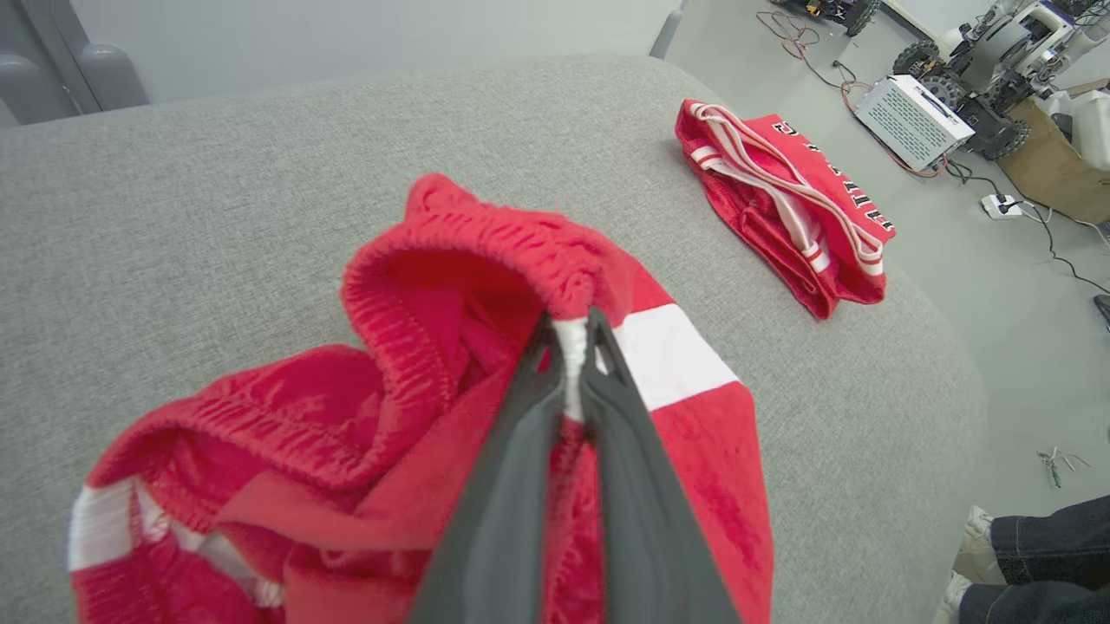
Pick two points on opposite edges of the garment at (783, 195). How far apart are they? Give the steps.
Actual size ≈ 18.7 cm
Endpoints: (691, 99), (882, 299)
Size in the image = √((882 − 691)² + (299 − 99)²) = 277 px
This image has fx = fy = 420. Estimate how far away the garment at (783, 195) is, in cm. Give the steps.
Depth = focal length × actual size ÷ size in the image = 420 × 18.7 ÷ 277 = 28.4 cm
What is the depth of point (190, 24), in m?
0.41
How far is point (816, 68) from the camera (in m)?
1.85
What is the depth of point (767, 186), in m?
0.30
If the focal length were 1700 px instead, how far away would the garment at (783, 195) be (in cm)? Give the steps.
Depth = focal length × actual size ÷ size in the image = 1700 × 18.7 ÷ 277 = 114.8 cm
